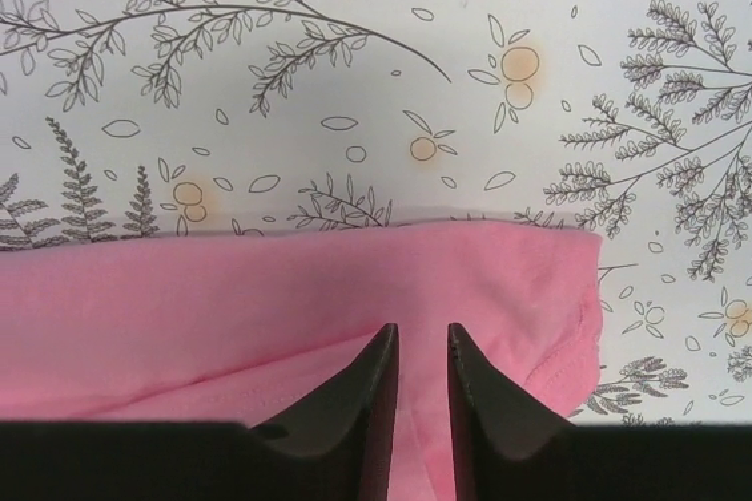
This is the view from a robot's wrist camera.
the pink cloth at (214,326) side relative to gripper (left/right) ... Left
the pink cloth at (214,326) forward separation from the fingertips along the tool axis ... 11 millimetres
